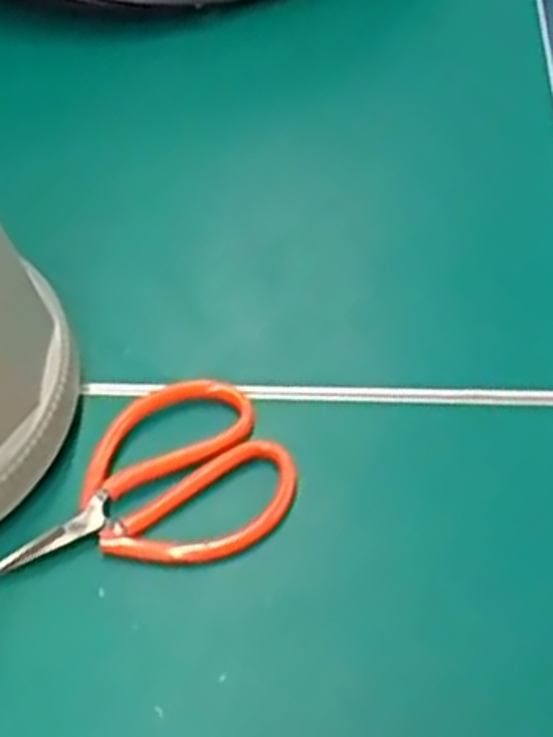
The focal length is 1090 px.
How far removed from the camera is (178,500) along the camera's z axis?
1.370ft

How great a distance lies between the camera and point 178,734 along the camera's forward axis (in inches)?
14.62

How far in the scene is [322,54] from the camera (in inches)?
27.95

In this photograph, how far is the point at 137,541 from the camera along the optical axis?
1.334 feet

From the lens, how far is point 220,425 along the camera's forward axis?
1.441 ft

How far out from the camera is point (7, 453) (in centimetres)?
40.5

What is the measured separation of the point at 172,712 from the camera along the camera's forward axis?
37.3cm

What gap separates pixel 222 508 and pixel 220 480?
1.3 centimetres

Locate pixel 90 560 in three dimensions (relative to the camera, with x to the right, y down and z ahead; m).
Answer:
(-0.069, 0.070, 0.406)

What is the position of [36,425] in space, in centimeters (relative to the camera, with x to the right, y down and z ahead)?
(-9.1, 2.1, 41.3)

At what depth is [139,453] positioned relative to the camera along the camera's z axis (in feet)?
1.411

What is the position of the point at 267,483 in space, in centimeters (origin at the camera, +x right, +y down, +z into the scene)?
(-0.4, 4.3, 42.2)

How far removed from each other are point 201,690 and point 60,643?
54 millimetres

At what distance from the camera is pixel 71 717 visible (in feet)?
1.229
